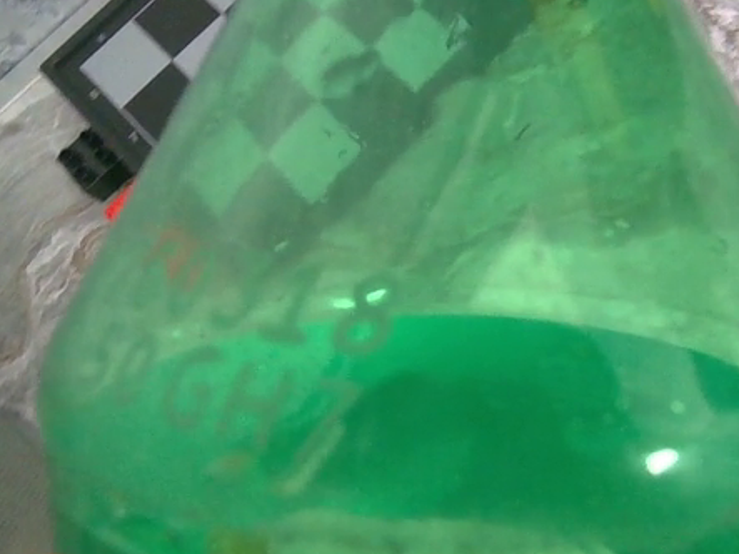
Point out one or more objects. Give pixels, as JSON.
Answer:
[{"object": "green bottle", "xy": [461, 392]}]

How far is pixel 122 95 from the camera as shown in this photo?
391 mm

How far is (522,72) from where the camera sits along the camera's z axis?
273mm

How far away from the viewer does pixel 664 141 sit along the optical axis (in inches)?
10.27

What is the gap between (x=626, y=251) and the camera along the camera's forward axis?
9.75 inches

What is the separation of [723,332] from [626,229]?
54mm

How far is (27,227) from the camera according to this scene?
0.433 meters

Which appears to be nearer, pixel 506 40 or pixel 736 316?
pixel 736 316

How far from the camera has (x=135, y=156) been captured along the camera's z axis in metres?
0.378

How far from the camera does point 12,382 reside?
0.410 m

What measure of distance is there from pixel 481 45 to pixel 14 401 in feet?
1.102

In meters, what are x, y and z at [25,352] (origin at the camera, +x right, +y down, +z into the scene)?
(-0.206, 0.046, 0.413)

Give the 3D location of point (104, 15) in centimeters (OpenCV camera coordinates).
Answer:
(-15.6, -15.5, 40.7)

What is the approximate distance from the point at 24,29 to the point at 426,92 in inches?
13.30

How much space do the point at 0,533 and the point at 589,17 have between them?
1.146 feet

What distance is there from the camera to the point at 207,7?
0.392m
